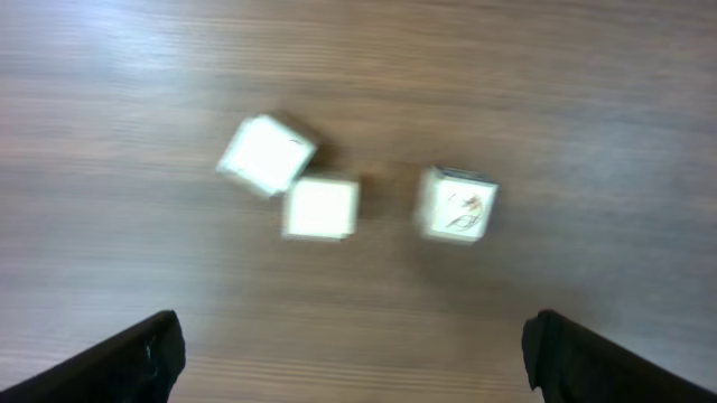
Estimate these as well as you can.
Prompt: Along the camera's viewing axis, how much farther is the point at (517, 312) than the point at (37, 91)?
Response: Just about 4.3 centimeters.

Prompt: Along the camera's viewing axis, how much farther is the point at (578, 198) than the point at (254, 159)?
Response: Just about 4.0 centimeters.

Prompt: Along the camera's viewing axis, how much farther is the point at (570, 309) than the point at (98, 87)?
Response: Just about 4.3 centimeters.

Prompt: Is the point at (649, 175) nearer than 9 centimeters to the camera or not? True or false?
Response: false

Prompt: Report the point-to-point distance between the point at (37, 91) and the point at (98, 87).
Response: Around 3.2 centimeters.

